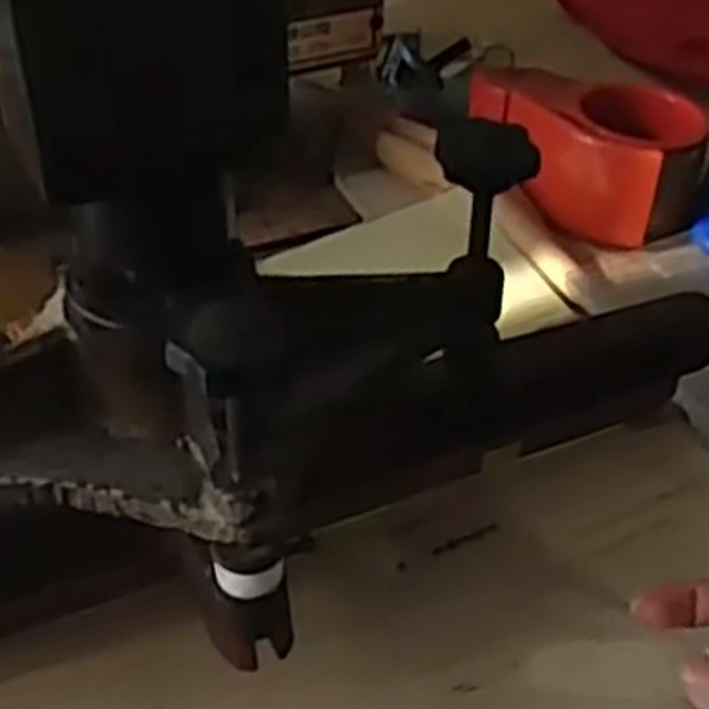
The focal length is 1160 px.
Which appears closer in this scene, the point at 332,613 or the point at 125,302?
the point at 125,302

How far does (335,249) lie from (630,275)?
159 millimetres

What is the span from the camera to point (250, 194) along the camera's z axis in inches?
26.27

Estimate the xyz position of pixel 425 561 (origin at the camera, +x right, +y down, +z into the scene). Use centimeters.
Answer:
(2.9, 8.5, 47.1)

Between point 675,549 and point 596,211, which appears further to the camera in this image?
point 596,211

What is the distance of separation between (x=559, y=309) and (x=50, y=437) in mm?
302

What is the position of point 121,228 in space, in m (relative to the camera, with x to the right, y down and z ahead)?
(-0.068, -0.037, 0.352)

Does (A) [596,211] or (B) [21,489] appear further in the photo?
(A) [596,211]

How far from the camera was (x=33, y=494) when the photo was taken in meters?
0.368

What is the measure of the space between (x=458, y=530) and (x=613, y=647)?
3.49 inches

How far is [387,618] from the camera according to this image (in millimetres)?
446

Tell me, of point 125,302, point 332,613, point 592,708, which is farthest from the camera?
point 332,613

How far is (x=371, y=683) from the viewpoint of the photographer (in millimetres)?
423

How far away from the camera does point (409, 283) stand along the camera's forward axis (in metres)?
0.425

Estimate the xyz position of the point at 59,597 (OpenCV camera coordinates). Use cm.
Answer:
(-11.0, 9.1, 44.1)

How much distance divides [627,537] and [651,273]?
195 mm

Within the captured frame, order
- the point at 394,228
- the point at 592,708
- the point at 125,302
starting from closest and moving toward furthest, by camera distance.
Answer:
the point at 125,302 → the point at 592,708 → the point at 394,228

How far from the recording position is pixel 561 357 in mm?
497

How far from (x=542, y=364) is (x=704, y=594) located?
156mm

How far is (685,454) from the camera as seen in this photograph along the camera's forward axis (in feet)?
1.723

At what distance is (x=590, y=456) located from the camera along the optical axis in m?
0.523

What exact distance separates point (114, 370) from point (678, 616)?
0.637ft

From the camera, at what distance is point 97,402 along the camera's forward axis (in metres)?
0.379
